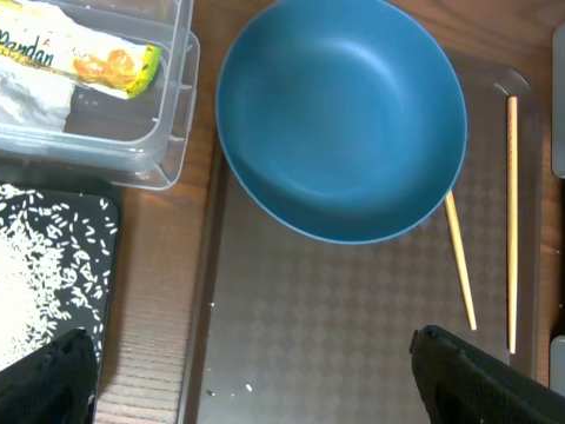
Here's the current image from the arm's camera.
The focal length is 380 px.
> I'd like to know the distance between the spot at x=239, y=37 and the spot at x=168, y=227. (Unit: millimetres)
157 mm.
> Work out how far the spot at x=155, y=165 is from the camera's viewpoint. (Unit: millimetres)
298 mm.
> What's the camera's distance to the spot at x=414, y=95 in millimetres?
341 mm.
> How far is it from the spot at x=414, y=95 over to the spot at x=155, y=165 in millimetres?
229 mm.
> whats closer to the camera the spot at x=168, y=227 or the spot at x=454, y=262
The spot at x=168, y=227.
